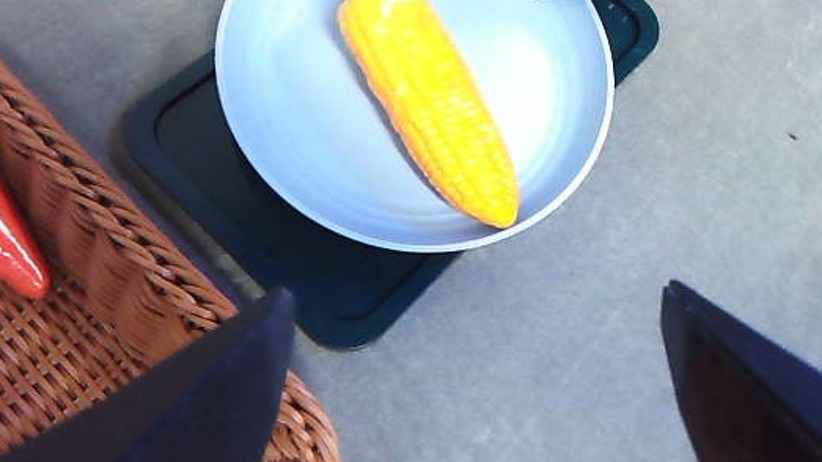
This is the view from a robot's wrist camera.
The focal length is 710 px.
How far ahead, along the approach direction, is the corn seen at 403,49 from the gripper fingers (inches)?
10.0
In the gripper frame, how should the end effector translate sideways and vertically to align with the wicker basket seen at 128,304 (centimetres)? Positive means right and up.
(-14.4, -9.6)
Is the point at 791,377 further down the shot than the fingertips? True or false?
True
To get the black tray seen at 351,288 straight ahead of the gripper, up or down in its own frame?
down
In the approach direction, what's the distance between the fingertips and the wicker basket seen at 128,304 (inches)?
5.7
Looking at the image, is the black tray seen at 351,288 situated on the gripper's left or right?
left
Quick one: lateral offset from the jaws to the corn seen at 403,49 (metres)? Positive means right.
-0.041
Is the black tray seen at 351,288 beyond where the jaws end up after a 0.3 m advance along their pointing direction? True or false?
False
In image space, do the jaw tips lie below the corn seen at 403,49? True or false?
True
